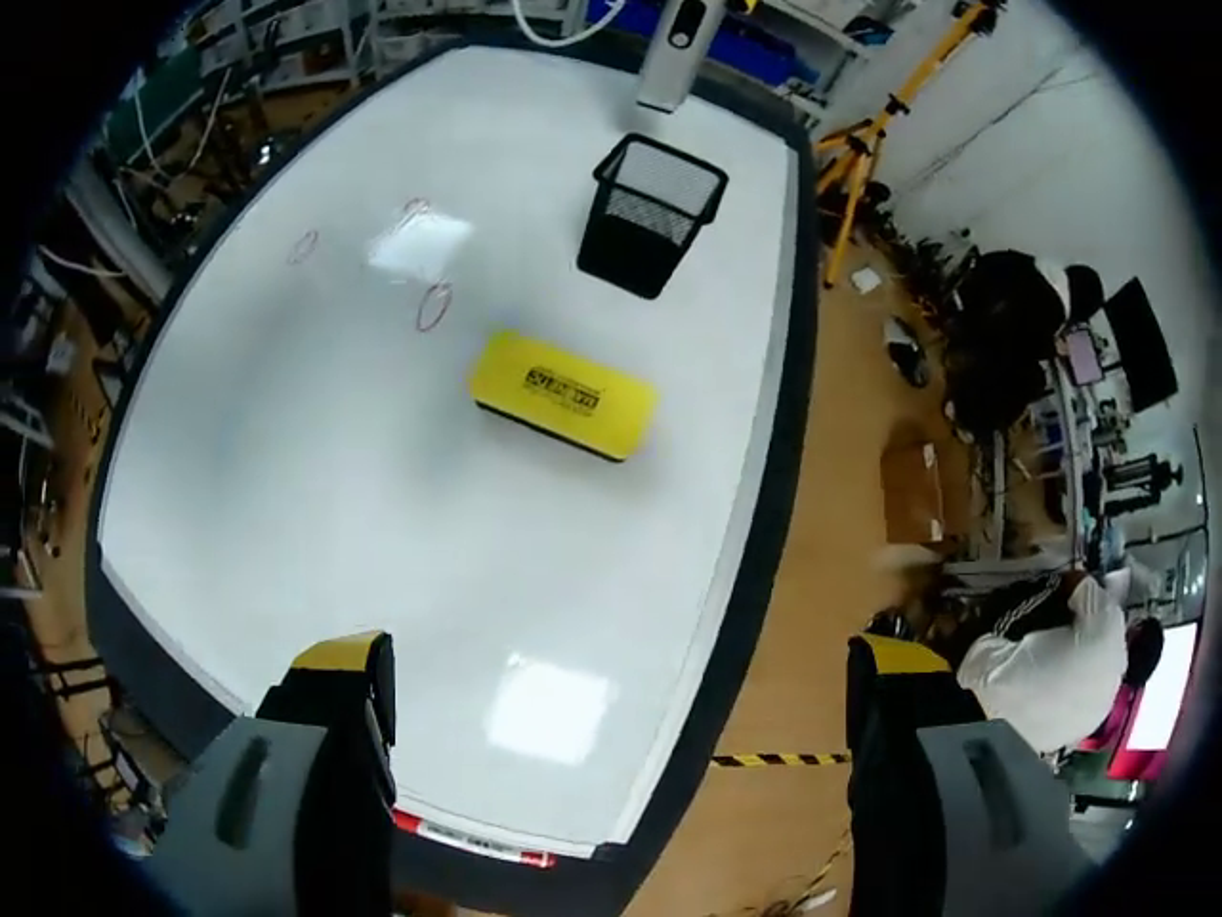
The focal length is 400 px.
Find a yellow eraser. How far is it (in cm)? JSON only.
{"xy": [566, 396], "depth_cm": 23.9}
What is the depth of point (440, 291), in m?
0.259
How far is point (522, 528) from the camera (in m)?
0.243
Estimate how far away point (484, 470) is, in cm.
24.4
